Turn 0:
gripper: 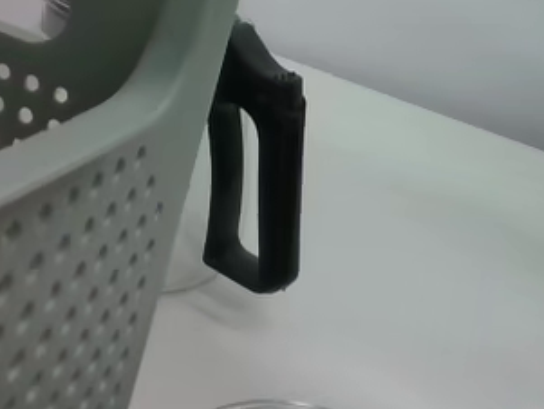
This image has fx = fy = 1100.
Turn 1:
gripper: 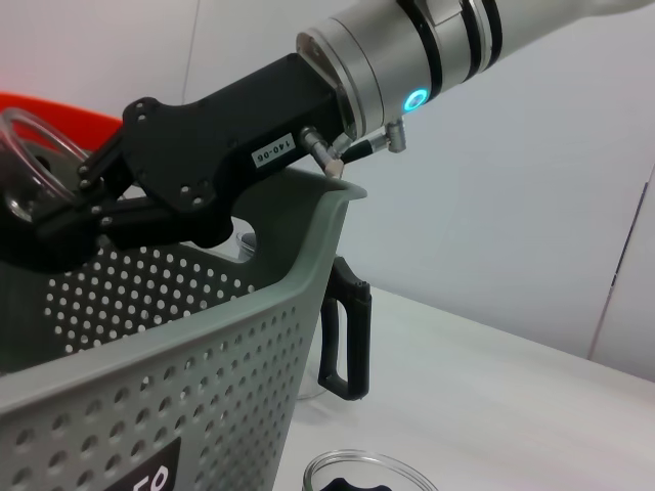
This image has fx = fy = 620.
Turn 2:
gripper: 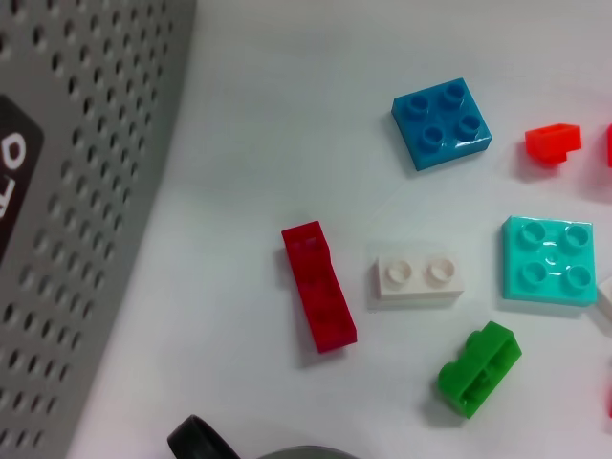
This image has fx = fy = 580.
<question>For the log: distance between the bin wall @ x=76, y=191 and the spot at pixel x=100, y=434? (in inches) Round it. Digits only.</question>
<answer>4</answer>
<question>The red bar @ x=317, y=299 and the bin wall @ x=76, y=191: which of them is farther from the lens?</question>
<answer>red bar</answer>
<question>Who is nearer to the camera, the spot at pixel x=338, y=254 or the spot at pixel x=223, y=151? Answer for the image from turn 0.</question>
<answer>spot at pixel x=223, y=151</answer>
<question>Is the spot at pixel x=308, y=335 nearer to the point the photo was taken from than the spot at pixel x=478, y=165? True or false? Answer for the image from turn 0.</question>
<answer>true</answer>
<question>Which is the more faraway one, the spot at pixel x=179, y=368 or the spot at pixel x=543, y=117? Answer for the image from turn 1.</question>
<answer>spot at pixel x=543, y=117</answer>
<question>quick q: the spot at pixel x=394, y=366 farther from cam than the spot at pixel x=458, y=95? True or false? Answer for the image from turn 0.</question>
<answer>false</answer>
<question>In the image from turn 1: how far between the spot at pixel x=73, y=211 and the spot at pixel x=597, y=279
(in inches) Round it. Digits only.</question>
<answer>28</answer>
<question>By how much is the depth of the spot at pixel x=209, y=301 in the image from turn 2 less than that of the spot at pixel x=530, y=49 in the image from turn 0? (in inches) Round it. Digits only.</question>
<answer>24</answer>
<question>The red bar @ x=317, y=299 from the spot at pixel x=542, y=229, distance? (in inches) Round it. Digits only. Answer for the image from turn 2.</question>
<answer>4</answer>
